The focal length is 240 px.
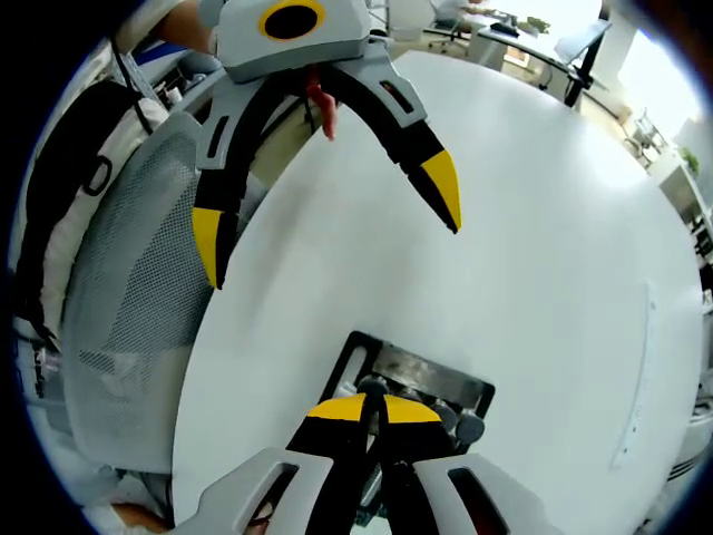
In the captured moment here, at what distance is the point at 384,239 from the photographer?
22.4 cm

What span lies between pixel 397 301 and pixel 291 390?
12.5cm

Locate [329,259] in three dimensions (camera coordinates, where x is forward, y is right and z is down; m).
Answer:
(0.222, -0.037, -0.023)

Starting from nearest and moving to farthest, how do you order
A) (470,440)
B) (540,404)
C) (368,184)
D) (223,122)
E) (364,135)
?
(223,122) → (470,440) → (540,404) → (368,184) → (364,135)

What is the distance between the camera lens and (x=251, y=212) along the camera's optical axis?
10.09 inches

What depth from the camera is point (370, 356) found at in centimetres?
19.1

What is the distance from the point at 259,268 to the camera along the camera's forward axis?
22.6cm

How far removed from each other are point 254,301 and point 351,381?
0.12 meters

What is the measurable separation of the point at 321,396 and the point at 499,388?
0.16m

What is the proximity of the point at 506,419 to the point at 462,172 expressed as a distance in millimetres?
269

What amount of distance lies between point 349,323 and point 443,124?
0.979 ft

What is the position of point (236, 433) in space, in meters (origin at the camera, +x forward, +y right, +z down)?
(0.179, -0.134, 0.153)

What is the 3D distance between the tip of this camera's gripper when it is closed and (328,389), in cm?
7.6

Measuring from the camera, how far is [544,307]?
191 mm

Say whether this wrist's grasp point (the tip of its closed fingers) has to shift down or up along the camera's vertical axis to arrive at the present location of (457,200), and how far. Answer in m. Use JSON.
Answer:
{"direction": "up", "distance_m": 0.112}

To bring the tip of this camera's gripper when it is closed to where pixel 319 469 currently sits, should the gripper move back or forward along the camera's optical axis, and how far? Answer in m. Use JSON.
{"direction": "back", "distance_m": 0.077}

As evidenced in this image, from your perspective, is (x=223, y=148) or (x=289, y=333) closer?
(x=223, y=148)

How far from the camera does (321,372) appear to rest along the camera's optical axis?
19.3cm

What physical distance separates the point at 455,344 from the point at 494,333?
0.130 feet

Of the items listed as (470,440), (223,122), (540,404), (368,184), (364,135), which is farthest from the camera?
(364,135)

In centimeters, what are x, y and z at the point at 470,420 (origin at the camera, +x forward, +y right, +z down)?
(11.9, 6.4, 8.5)

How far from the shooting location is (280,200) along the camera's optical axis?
0.816 feet

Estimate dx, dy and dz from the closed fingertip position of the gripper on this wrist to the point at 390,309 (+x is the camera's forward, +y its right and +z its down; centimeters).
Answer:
(7.9, 1.6, -3.9)

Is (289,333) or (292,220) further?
(292,220)

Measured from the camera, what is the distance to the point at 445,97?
0.29 metres

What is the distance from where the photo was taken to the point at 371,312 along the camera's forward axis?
20.5 centimetres

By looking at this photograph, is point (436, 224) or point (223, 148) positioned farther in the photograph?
point (436, 224)
